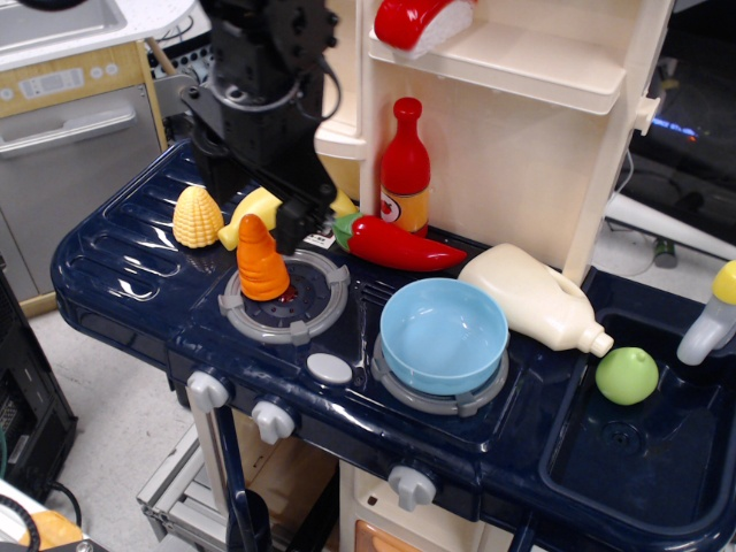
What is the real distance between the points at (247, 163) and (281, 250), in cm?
6.1
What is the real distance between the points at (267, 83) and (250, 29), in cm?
2.7
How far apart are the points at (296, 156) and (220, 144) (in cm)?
5.0
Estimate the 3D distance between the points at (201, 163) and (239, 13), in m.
0.113
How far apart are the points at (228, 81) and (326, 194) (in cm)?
6.9
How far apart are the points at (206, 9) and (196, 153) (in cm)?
9.8
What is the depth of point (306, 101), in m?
0.337
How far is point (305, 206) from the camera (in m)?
0.351
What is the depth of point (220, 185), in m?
0.396
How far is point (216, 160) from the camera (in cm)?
37.4
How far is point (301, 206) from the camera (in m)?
0.351
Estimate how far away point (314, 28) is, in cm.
29.1
